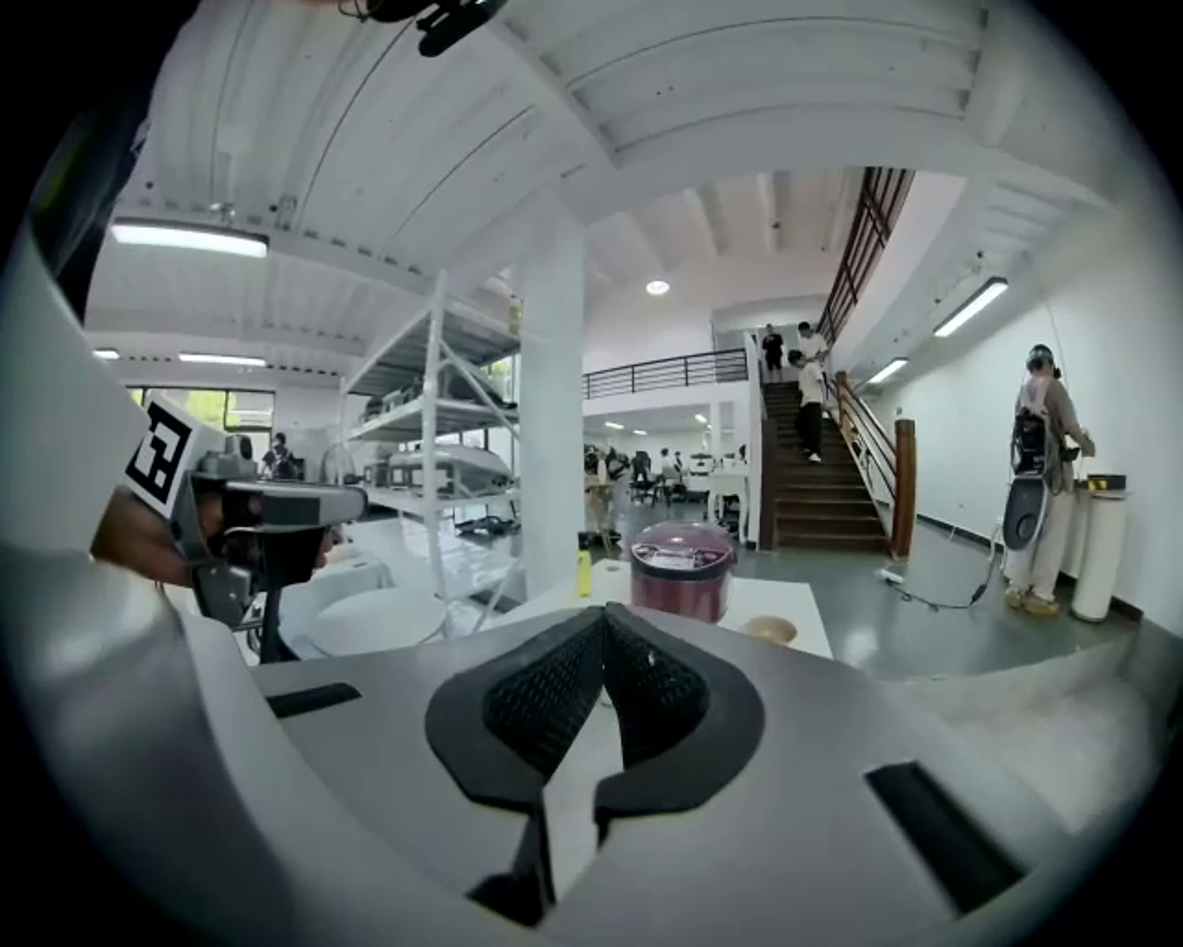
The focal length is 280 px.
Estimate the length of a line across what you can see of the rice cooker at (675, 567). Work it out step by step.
Real span ≈ 21.7 cm
Endpoints: (630, 560), (729, 577)
Apparent span = √((729 − 630)² + (577 − 560)²) = 100 px
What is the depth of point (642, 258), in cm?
610.7
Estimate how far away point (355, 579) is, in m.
1.126
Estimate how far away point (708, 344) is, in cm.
668.0
